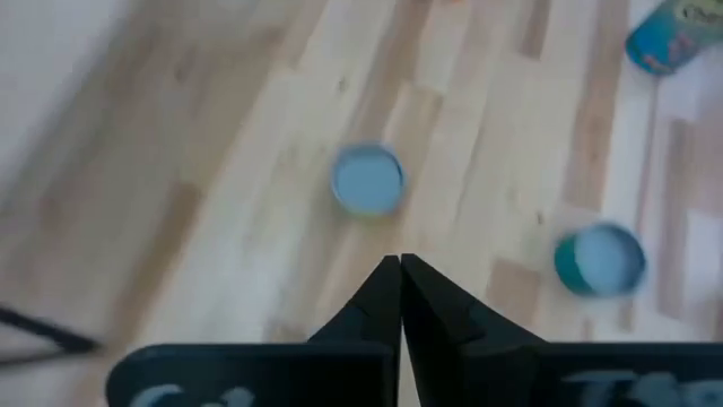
Operator: How far laterally do the gripper fingers have to travel to be aligned with the blue-topped can at (681, 28)?
Robot: Right 11.5 inches
Operator: Vertical misalignment, gripper frame, to the blue-topped can at (681, 28): how much and which way?
Robot: Up 3.8 inches
Operator: Determine if the end effector, advanced 6 inches along its pointing direction, would still be short of the blue-topped can at (681, 28). True or false?
Robot: True
